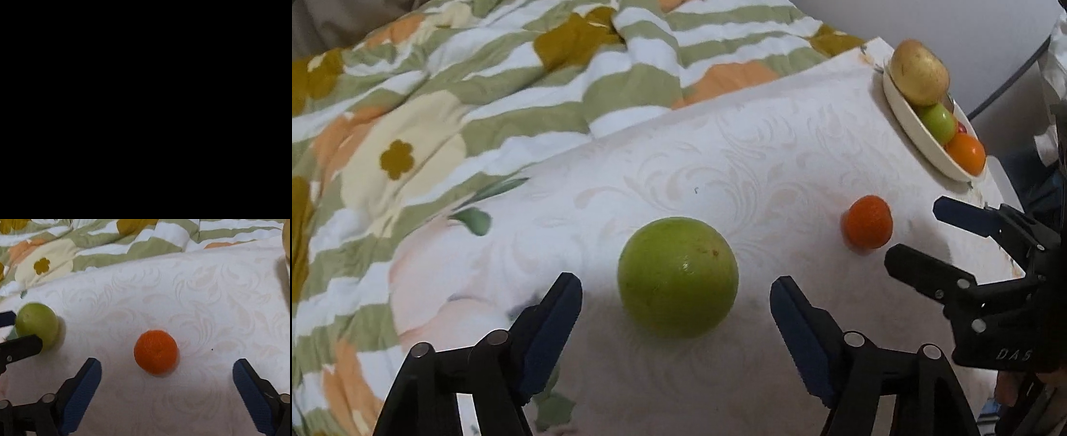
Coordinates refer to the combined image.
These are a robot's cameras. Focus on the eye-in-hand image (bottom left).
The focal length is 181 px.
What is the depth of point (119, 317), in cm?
18.7
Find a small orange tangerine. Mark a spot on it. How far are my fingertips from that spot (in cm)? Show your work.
Where the fingertips would meet: at (167, 362), depth ≈ 12.9 cm
Small orange tangerine: at (156, 351), depth ≈ 13.5 cm
Ahead = object depth − fingertip depth = 13.5 − 12.9 = 0.6 cm
Right of the fingertips ≈ -0.9 cm
Down from the fingertips ≈ -0.7 cm
Straight-line distance = √(ahead² + right² + down²) = √(0.6² + (-0.9)² + (-0.7)²) = 1.3 cm
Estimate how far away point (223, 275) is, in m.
0.201
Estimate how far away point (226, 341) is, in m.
0.162
